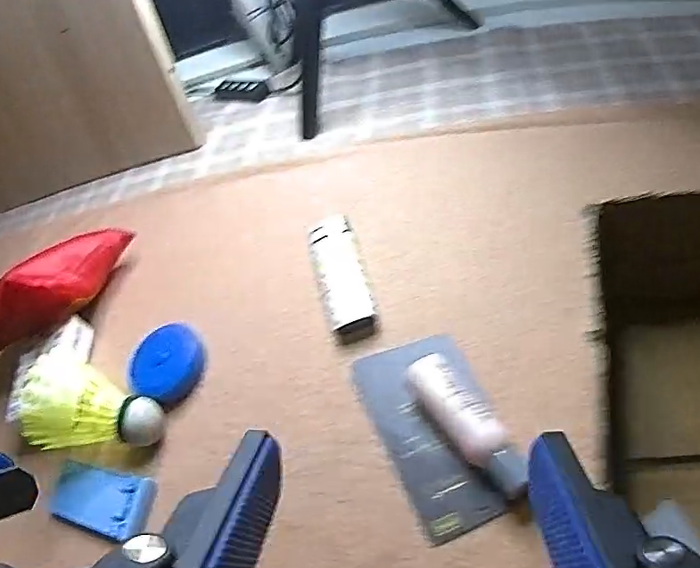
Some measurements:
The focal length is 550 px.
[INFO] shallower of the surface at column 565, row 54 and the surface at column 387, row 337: The surface at column 387, row 337
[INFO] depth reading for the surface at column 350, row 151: 38.4 cm
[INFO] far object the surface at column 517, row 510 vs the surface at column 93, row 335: The surface at column 93, row 335
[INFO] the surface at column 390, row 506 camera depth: 22.1 cm
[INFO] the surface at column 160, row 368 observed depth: 30.0 cm
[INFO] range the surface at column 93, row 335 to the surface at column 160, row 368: 9.9 cm
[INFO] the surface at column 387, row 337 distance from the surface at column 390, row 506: 8.8 cm
